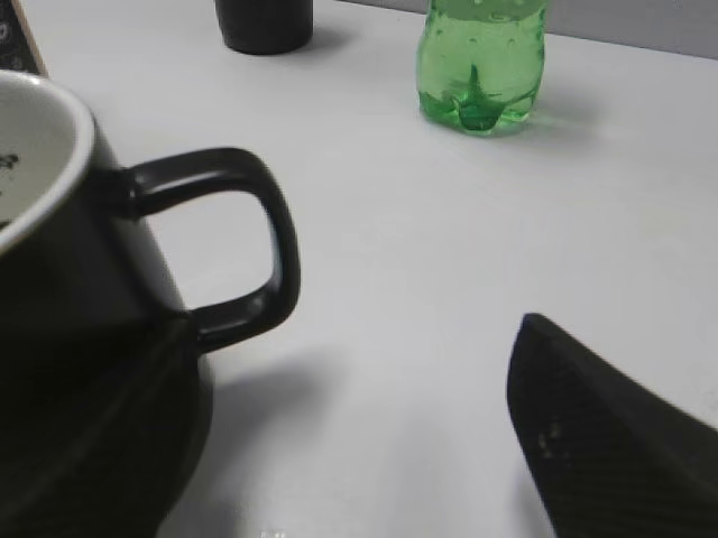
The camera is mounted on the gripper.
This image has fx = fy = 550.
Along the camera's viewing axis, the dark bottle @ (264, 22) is 0.332 m out.
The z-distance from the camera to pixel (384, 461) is 0.146 m.
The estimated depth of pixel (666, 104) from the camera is 0.288 m.
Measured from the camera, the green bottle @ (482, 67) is 0.250 m away.
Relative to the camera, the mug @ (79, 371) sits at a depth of 0.097 m.
